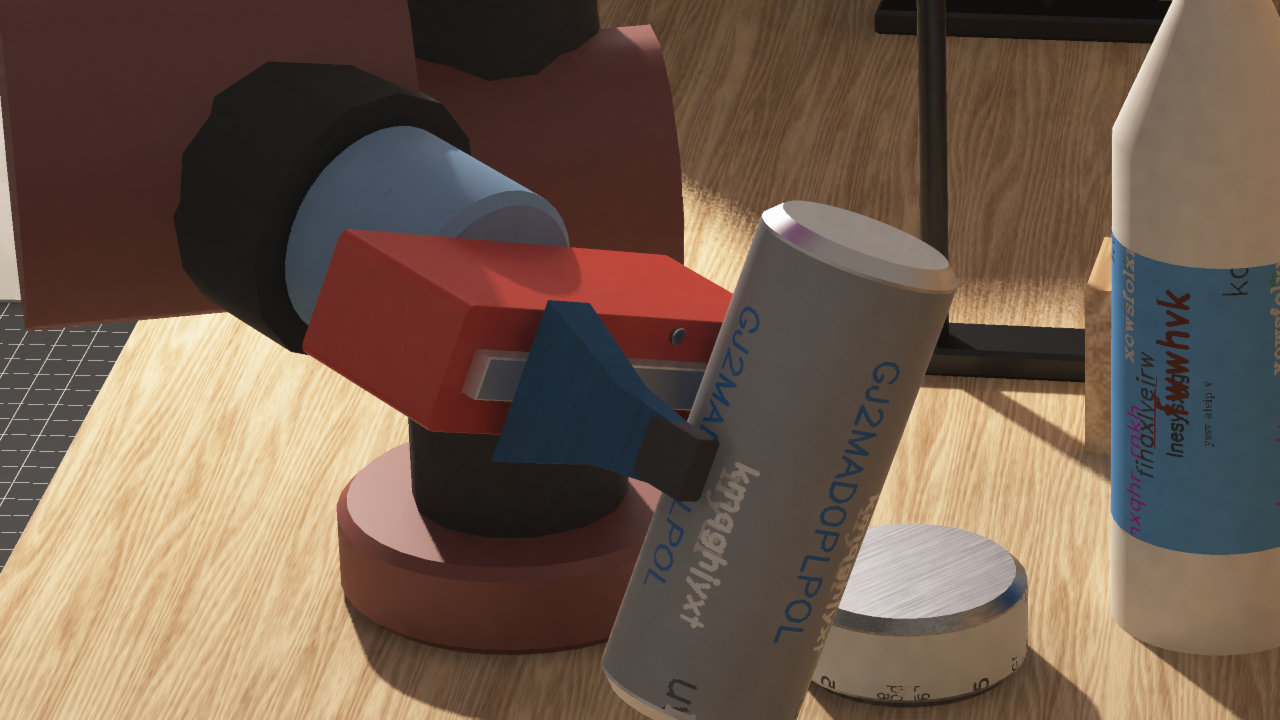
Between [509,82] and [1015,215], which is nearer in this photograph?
[509,82]

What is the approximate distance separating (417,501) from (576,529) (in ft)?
0.203

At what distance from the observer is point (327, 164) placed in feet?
4.774

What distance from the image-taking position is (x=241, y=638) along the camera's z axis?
194.9 cm

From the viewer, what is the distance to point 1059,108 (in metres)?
2.410

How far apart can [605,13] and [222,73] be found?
1.080m

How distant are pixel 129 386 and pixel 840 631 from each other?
40.6 centimetres

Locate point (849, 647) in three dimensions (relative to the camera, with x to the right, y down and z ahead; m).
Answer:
(0.073, 0.101, 1.875)

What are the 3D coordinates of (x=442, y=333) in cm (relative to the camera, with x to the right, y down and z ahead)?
(-5.0, -0.7, 136.5)

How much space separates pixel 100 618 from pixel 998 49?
0.674m

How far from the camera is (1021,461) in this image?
6.781 ft

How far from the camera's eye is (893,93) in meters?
2.434

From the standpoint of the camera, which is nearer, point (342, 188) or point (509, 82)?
point (342, 188)

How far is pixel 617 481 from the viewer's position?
6.416 ft

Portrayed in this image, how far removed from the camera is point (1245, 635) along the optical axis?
1.909 meters

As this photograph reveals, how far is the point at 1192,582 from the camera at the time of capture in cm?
190.2

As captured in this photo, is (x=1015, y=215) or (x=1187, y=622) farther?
(x=1015, y=215)

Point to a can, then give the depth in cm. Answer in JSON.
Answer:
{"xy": [781, 467], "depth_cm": 134.8}
